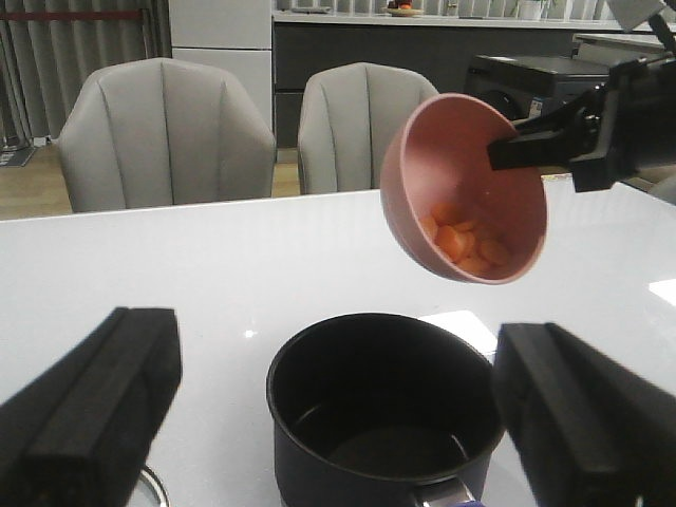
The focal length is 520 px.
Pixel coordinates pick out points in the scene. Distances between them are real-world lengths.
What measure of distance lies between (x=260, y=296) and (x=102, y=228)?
0.308 metres

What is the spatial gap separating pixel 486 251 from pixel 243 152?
38.88 inches

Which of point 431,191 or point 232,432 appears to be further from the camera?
point 232,432

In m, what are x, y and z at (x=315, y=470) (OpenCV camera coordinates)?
(-0.014, 0.145, 0.314)

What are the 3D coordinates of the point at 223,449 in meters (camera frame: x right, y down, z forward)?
(-0.093, 0.176, 0.418)

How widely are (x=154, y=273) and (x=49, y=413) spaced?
62.4 centimetres

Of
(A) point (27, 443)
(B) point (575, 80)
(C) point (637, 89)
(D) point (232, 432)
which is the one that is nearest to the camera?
(A) point (27, 443)

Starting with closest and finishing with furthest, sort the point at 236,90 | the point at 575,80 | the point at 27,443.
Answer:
the point at 27,443 → the point at 236,90 → the point at 575,80

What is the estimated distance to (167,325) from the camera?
102mm

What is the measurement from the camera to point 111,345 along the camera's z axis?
9.3cm

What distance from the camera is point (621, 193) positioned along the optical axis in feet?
3.302

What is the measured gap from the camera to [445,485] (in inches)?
11.72

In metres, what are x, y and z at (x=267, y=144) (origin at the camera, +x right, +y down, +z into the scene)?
(-0.172, -0.207, 1.251)

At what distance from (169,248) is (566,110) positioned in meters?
0.551

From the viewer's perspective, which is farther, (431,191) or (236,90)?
(236,90)

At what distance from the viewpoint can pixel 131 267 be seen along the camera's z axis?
0.678 meters

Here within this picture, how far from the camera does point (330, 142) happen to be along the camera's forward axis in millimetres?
1336

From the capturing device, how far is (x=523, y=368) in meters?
0.091

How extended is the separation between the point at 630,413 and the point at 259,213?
797mm

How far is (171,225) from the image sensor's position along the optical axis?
31.35 inches

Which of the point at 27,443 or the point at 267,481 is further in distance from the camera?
the point at 267,481

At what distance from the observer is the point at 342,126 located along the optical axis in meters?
1.371

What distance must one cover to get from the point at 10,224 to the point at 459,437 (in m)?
0.704
